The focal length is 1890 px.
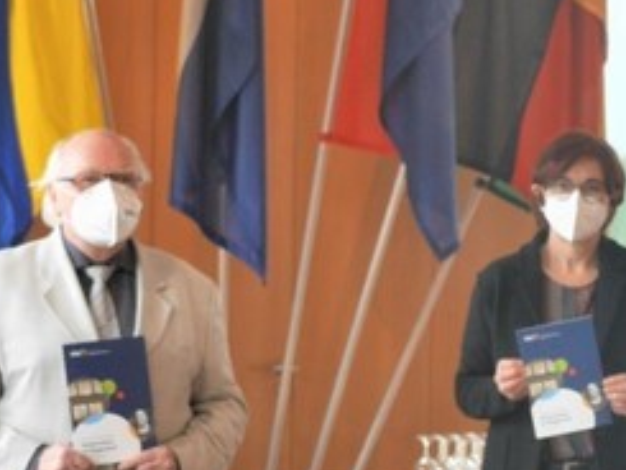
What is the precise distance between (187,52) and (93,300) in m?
1.90

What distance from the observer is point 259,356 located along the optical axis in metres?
6.68

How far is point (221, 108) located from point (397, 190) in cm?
112

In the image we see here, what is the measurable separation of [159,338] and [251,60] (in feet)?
6.26

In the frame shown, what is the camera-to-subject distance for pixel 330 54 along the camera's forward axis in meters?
7.03

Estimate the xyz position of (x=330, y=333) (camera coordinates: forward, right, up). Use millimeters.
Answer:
(6938, 65, -361)

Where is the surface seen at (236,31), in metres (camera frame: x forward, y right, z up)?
(5.38, -0.22, 0.58)

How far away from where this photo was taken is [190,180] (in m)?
5.35

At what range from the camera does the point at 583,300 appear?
4272 millimetres

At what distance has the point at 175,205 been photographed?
5.36m

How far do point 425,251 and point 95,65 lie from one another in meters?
2.32

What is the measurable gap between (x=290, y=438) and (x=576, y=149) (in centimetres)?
280

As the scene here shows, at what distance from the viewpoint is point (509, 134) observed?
6184 mm

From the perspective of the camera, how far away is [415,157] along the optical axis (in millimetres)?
5847

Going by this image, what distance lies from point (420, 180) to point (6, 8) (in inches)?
58.5

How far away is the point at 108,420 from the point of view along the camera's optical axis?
3402mm

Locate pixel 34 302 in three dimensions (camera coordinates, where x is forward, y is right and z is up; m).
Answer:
(3.53, -0.52, -0.13)

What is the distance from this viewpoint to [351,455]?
23.1ft
